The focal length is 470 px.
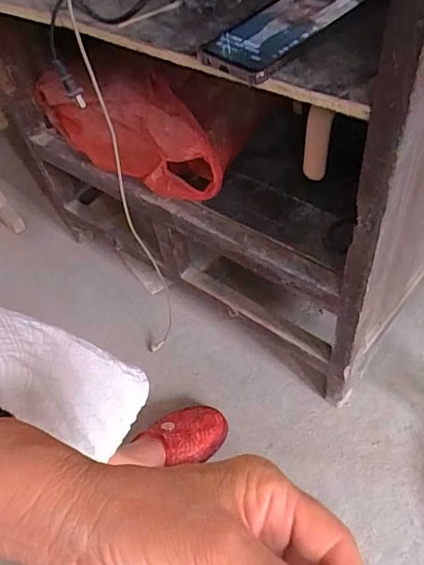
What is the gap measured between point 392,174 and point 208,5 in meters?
0.27

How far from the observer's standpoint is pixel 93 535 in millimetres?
175

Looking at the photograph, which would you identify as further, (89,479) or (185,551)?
(89,479)

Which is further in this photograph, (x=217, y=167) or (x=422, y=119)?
(x=217, y=167)

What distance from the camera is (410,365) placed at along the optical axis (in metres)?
0.75

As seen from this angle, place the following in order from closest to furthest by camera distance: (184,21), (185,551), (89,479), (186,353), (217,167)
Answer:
(185,551), (89,479), (184,21), (217,167), (186,353)

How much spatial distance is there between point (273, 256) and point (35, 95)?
492mm

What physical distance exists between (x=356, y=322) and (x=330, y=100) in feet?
0.84

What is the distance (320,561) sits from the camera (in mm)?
187

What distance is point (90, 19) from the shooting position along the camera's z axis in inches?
19.95

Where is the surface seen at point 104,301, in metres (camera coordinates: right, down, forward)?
(-0.213, 0.039, 0.930)

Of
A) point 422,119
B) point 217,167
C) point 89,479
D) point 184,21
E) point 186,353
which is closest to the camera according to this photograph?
point 89,479

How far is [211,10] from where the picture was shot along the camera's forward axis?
1.605 feet

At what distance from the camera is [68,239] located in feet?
3.37

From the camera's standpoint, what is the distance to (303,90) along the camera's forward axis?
382 mm

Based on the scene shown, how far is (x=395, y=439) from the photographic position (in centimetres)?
67.4

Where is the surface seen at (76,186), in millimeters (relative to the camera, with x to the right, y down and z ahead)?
(-257, -180, 901)

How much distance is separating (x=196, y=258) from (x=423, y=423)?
0.43 meters

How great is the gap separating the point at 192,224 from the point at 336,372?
27.9 cm

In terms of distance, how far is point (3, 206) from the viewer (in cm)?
106.9

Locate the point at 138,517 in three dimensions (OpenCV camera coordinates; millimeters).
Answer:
(-28, 89, 173)

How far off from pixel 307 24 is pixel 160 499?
407 millimetres

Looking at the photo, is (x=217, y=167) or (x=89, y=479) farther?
(x=217, y=167)
